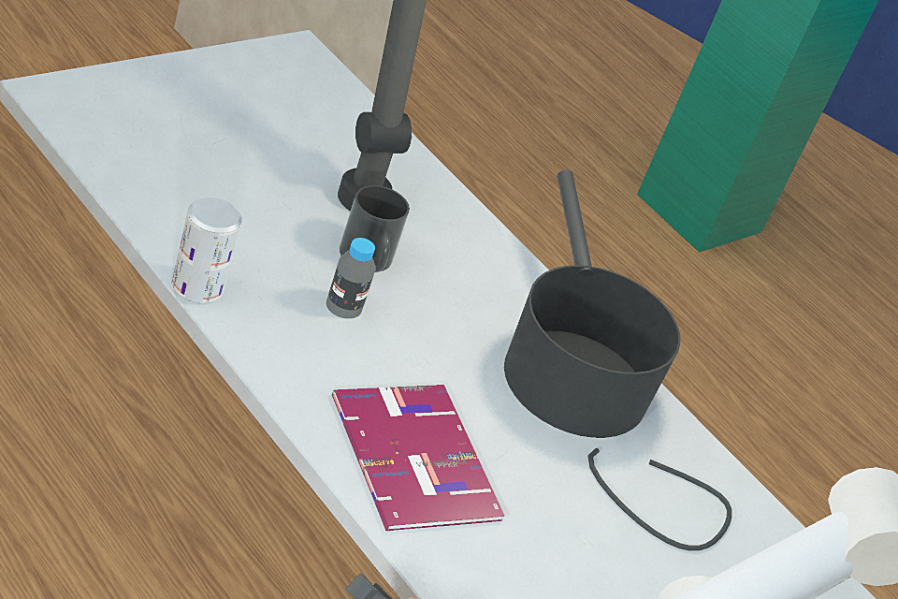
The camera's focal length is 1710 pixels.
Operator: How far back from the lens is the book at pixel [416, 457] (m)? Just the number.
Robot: 2.01
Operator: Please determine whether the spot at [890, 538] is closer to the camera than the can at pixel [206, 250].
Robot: Yes.
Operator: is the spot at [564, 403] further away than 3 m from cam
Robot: No.
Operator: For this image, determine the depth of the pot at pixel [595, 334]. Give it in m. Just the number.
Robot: 2.27
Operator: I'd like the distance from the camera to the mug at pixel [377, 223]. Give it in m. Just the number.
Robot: 2.20
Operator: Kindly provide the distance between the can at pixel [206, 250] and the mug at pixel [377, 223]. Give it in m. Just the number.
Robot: 0.25
